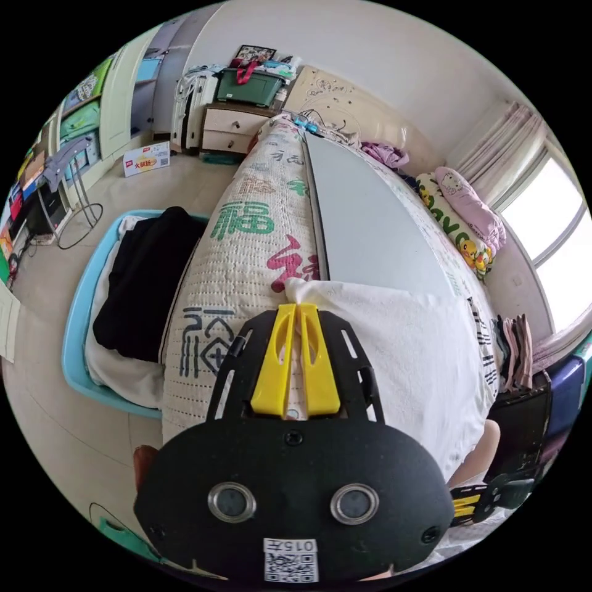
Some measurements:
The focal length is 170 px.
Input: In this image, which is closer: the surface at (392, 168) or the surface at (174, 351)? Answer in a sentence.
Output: For the surface at (392, 168) versus the surface at (174, 351), closer to the camera is the surface at (174, 351).
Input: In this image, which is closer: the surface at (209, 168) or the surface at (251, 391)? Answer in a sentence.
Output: For the surface at (209, 168) versus the surface at (251, 391), closer to the camera is the surface at (251, 391).
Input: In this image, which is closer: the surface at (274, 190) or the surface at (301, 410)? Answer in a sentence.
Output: For the surface at (274, 190) versus the surface at (301, 410), closer to the camera is the surface at (301, 410).
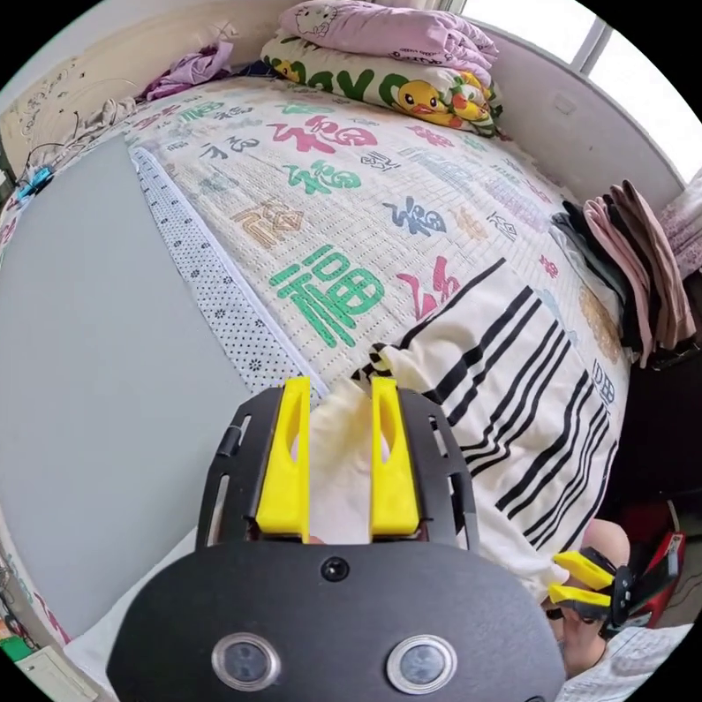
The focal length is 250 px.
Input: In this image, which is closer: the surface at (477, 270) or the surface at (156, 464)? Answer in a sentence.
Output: For the surface at (477, 270) versus the surface at (156, 464), closer to the camera is the surface at (156, 464).
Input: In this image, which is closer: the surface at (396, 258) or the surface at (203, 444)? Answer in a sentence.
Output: For the surface at (396, 258) versus the surface at (203, 444), closer to the camera is the surface at (203, 444).
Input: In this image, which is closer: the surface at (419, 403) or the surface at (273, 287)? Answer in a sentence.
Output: For the surface at (419, 403) versus the surface at (273, 287), closer to the camera is the surface at (419, 403).
